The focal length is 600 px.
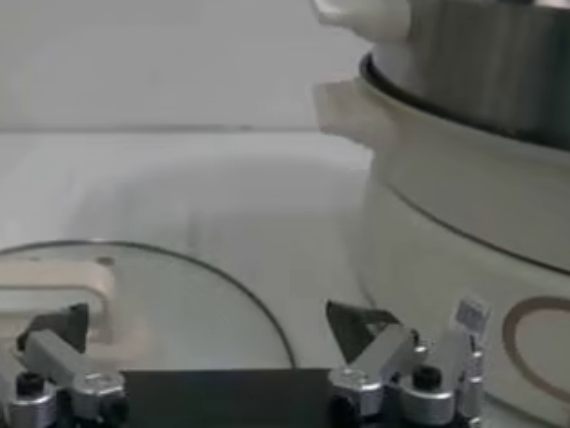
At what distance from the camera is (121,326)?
1.055 ft

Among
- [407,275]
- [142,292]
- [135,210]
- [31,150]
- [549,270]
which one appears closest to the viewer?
[549,270]

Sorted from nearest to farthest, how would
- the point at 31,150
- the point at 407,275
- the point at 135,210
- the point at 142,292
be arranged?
the point at 407,275
the point at 142,292
the point at 135,210
the point at 31,150

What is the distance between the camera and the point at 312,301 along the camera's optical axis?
0.42 meters

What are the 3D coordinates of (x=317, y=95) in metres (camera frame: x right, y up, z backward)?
(0.020, 0.076, -0.389)

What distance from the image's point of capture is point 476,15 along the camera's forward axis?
0.895ft

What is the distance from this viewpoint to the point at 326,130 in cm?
34.7

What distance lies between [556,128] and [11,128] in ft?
1.96

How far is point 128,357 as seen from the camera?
1.042 ft

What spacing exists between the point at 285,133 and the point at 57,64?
27.4 centimetres

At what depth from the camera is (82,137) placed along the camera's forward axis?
0.66 m

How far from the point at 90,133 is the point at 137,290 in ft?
1.09

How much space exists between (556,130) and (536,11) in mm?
49

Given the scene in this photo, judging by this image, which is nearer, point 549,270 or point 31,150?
point 549,270

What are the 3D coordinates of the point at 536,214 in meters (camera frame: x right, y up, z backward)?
(0.109, 0.001, -0.288)

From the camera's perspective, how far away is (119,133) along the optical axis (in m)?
0.68

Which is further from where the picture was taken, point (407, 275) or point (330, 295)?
point (330, 295)

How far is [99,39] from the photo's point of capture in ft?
2.09

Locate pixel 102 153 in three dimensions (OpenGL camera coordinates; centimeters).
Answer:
(-19.7, 6.5, -62.5)

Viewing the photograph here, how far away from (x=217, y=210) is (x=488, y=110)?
28.7 centimetres

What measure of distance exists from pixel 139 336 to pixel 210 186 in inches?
9.92

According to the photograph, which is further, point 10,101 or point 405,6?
point 10,101

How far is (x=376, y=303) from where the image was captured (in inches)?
15.82
